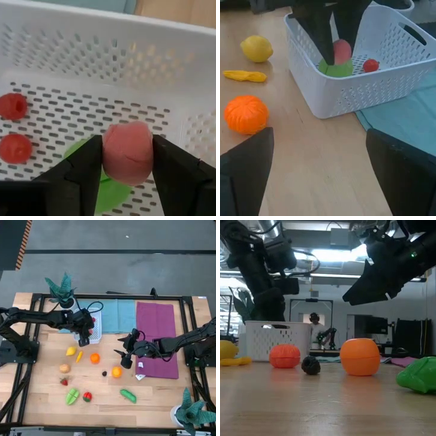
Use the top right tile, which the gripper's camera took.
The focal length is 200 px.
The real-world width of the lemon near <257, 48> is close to 1.9 in.
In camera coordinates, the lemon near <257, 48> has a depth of 12.3 in.
